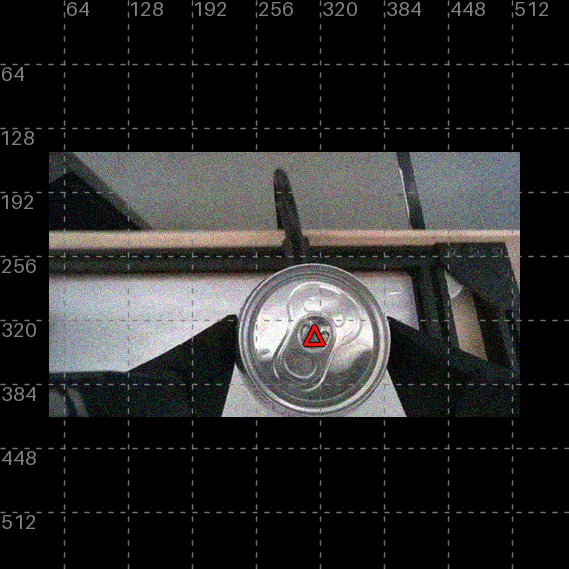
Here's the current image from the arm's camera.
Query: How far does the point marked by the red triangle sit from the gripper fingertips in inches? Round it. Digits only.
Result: 1
